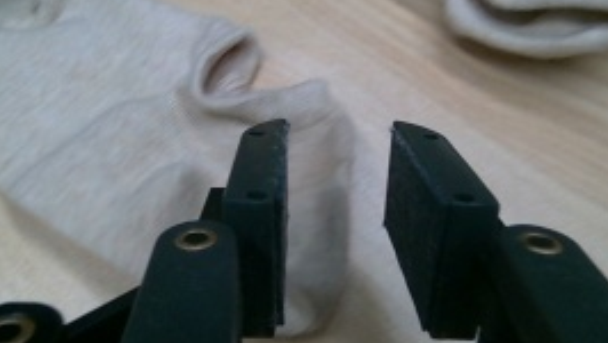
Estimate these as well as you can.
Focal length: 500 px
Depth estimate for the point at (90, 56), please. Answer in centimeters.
Around 16.0cm
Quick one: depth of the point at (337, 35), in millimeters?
Around 165mm
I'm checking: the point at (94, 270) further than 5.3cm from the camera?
Yes
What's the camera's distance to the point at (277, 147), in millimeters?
Around 90mm
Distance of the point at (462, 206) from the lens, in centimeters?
Around 7.2cm
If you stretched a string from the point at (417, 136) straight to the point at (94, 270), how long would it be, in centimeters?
Around 8.9cm
